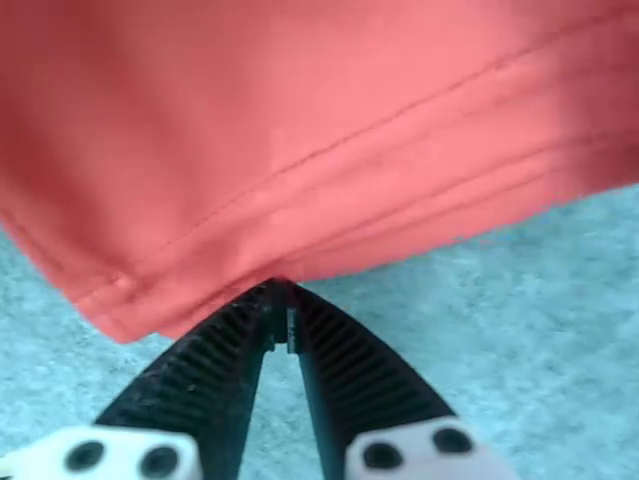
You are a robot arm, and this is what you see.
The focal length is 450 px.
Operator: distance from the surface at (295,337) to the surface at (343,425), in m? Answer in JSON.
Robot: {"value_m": 0.035}
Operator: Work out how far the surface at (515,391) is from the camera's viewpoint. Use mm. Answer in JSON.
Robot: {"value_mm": 146}
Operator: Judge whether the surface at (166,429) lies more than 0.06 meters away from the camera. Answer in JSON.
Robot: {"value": true}
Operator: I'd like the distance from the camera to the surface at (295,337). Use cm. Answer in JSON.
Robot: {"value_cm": 11.6}
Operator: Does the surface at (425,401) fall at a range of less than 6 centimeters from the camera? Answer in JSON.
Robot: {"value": false}
